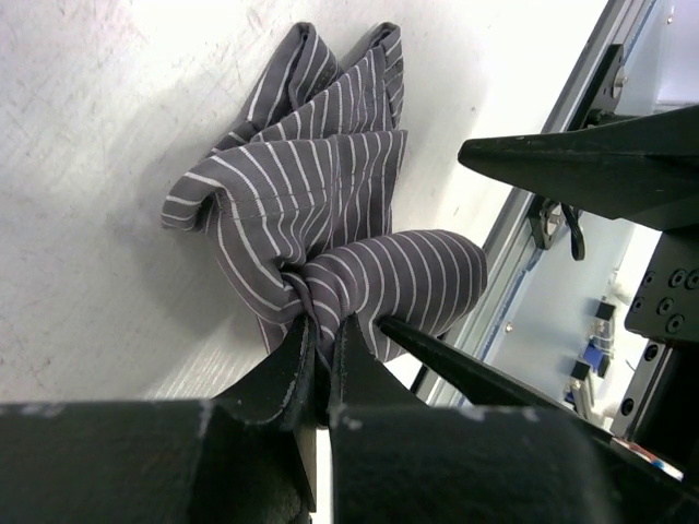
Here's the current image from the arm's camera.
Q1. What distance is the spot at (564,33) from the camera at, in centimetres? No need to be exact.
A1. Along the camera's viewing axis, the spot at (564,33) is 29 centimetres out.

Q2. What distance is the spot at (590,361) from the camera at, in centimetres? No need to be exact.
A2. Along the camera's viewing axis, the spot at (590,361) is 79 centimetres out.

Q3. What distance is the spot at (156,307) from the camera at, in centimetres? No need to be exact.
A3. Along the camera's viewing axis, the spot at (156,307) is 13 centimetres out.

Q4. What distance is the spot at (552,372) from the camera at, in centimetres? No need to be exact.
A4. Along the camera's viewing axis, the spot at (552,372) is 61 centimetres out.

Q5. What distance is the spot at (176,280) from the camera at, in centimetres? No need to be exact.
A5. Along the camera's viewing axis, the spot at (176,280) is 13 centimetres out.

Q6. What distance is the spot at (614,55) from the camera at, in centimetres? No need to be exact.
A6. Along the camera's viewing axis, the spot at (614,55) is 37 centimetres out.

